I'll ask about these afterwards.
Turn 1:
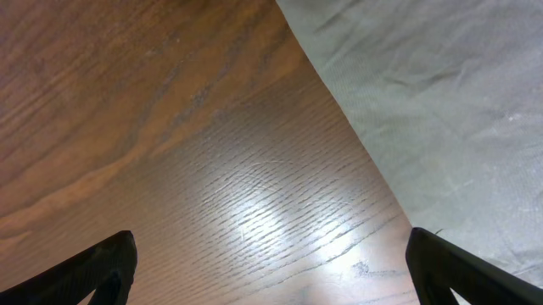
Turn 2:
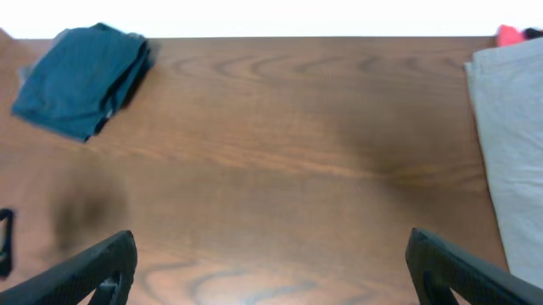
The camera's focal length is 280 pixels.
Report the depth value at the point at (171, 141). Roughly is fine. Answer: 23in.
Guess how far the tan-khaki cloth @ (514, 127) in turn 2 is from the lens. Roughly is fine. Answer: 18in.
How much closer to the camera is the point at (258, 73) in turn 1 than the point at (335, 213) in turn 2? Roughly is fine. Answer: 10in.
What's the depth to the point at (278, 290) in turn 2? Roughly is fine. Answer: 17in.
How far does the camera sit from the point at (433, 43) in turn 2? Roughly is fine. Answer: 22in.
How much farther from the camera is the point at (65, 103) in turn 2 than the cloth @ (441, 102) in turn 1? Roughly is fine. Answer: 17in.
